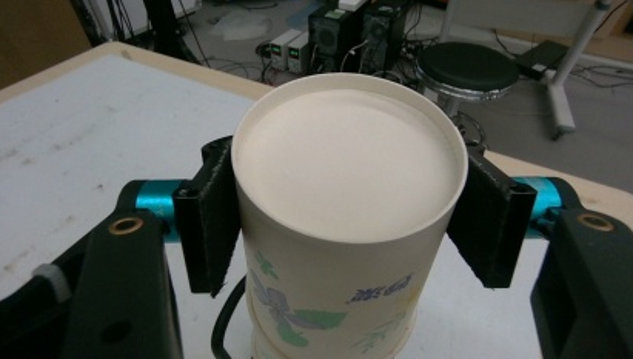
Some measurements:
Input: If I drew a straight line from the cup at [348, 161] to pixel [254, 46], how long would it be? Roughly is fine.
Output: I'd say 226 centimetres.
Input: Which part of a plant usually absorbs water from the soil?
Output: The roots
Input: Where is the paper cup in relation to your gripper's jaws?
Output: The paper cup is between the two jaws of the gripper.
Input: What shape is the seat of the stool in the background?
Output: Round
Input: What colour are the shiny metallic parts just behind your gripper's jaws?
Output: Teal blue
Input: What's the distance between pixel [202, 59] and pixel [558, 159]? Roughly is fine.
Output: 196 centimetres
